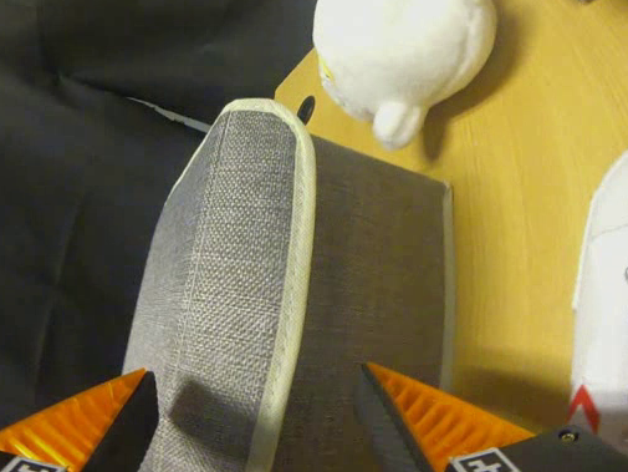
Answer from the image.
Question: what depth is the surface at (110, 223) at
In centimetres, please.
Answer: Approximately 89.9 cm.

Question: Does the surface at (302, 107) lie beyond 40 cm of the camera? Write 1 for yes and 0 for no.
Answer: 1

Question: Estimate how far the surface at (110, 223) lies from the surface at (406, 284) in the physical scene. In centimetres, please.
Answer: Looks like 87.0 cm.

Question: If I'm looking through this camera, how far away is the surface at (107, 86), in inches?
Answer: I'd say 35.3 in.

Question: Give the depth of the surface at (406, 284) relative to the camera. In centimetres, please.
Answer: Approximately 22.1 cm.

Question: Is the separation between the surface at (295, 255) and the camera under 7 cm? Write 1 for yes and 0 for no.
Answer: 0

